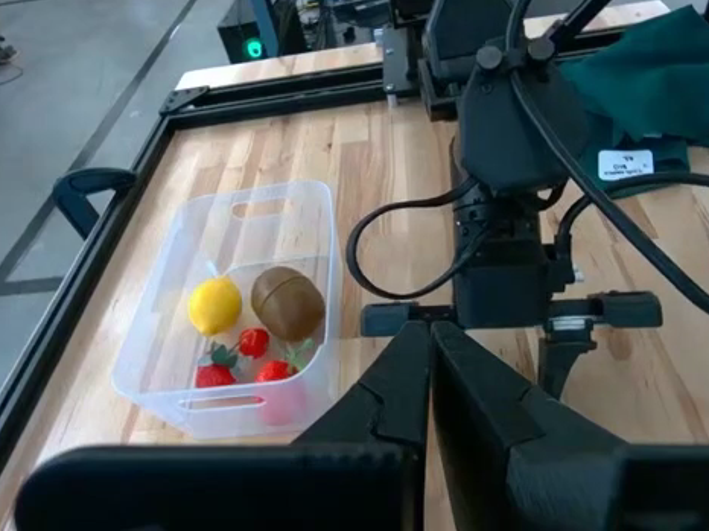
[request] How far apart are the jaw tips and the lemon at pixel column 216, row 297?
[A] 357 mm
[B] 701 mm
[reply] A
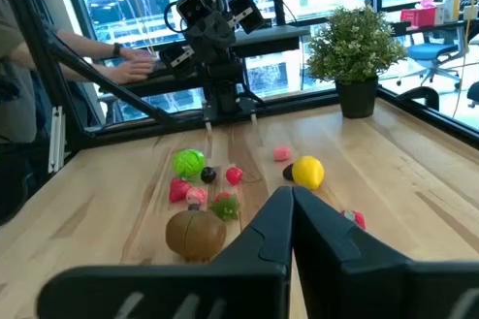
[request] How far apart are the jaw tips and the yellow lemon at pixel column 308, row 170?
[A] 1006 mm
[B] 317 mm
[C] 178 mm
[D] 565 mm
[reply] B
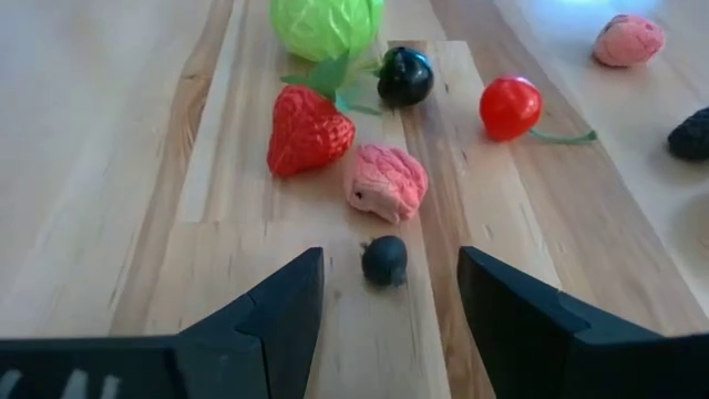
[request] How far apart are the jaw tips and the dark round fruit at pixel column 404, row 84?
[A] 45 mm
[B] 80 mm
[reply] B
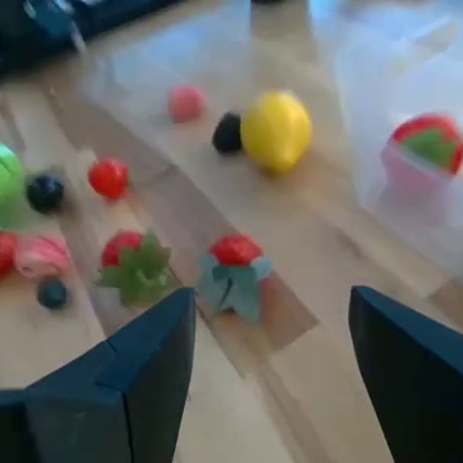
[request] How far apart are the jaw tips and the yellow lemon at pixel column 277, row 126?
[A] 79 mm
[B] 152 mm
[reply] B
